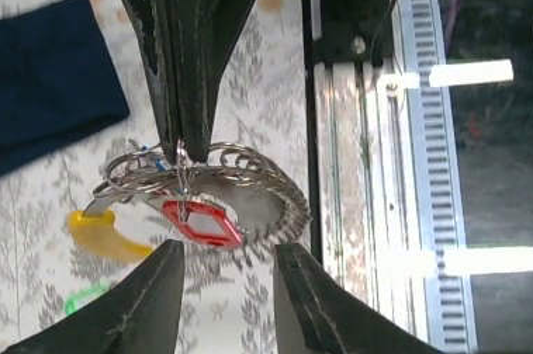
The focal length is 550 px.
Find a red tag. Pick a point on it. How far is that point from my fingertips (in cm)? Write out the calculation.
Where the fingertips would meet: at (224, 252), depth ~ 14.9 cm
Red tag: at (208, 226), depth ~ 19.2 cm
Ahead = object depth - fingertip depth = 19.2 - 14.9 = 4.3 cm
Right of the fingertips ~ -0.6 cm
Down from the fingertips ~ -0.4 cm
Straight-line distance = sqrt(ahead**2 + right**2 + down**2) = sqrt(4.3**2 + (-0.6)**2 + (-0.4)**2) = 4.4 cm
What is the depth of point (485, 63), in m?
0.53
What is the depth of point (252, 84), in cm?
56.7
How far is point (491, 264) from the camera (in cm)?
48.4
